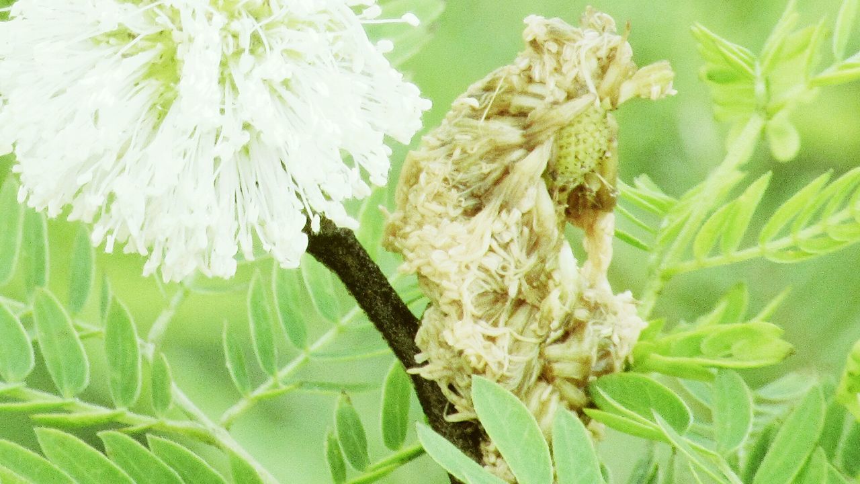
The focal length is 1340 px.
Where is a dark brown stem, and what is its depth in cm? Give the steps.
Location: (389, 322)
Opposite edges: (322, 220), (478, 460)
Apparent size = √((478 − 322)² + (460 − 220)²) = 286 px
True size ≈ 1.8 cm
Distance from the camera = focal length × true size ÷ apparent size = 1340 × 1.8 ÷ 286 = 8.4 cm
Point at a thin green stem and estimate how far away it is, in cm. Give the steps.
Location: (699, 213)
Opposite edges: (639, 311), (759, 116)
Apparent size = √((759 − 639)² + (311 − 116)²) = 229 px
True size ≈ 1.5 cm
Distance from the camera = focal length × true size ÷ apparent size = 1340 × 1.5 ÷ 229 = 8.8 cm
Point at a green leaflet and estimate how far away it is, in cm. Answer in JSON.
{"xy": [59, 345], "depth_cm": 9.0}
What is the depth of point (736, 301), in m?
0.09
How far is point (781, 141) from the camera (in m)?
0.10
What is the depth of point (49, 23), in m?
0.08
